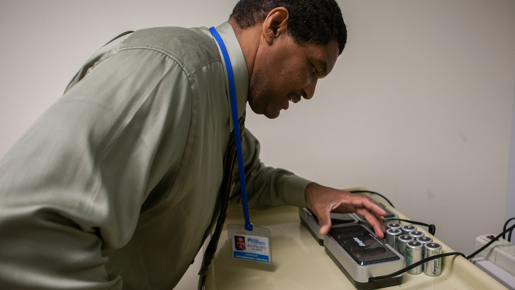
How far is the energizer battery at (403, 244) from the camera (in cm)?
86.8
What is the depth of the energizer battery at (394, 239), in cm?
90.3
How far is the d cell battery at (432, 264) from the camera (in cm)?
82.3
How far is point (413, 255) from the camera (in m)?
0.829
